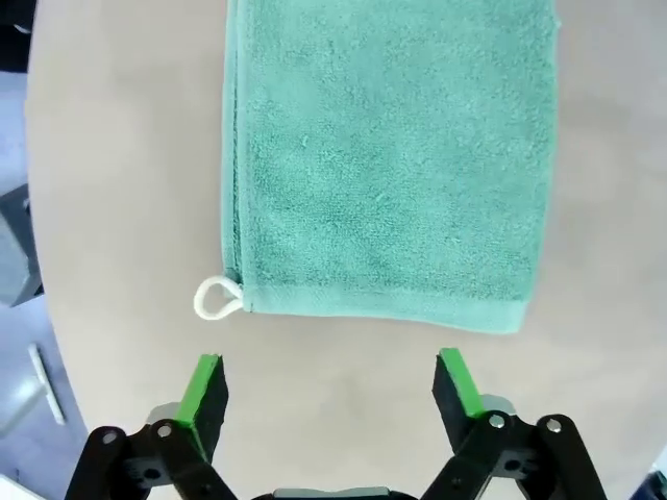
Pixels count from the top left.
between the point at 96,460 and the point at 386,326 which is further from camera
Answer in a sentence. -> Of the point at 96,460 and the point at 386,326, the more remote from the camera is the point at 386,326.
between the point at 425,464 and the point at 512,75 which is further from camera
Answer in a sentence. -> Of the point at 425,464 and the point at 512,75, the more remote from the camera is the point at 425,464.
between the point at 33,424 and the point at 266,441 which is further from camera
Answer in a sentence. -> Of the point at 33,424 and the point at 266,441, the more remote from the camera is the point at 33,424.
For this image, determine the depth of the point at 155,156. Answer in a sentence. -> From where the picture was taken, the point at 155,156 is about 19.4 centimeters away.
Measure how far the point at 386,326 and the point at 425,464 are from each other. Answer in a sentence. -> The vector from the point at 386,326 to the point at 425,464 has a length of 13.0 centimeters.
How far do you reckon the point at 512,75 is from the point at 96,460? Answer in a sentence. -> In the real scene, the point at 512,75 and the point at 96,460 are separated by 23.4 centimeters, point to point.
